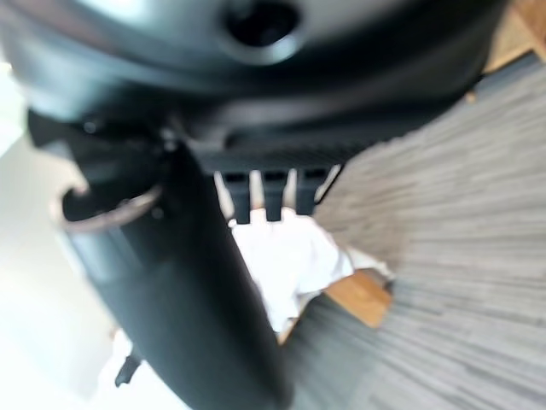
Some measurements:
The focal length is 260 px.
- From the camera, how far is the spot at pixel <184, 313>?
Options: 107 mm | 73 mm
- 73 mm
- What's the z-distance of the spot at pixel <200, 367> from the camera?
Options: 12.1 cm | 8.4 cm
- 8.4 cm
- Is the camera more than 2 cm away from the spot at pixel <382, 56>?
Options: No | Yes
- Yes
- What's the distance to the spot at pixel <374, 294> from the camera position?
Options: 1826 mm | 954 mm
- 954 mm
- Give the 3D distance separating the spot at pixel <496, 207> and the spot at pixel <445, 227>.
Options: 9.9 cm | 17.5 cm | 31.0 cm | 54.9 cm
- 17.5 cm
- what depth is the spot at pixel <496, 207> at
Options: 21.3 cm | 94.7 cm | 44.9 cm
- 94.7 cm
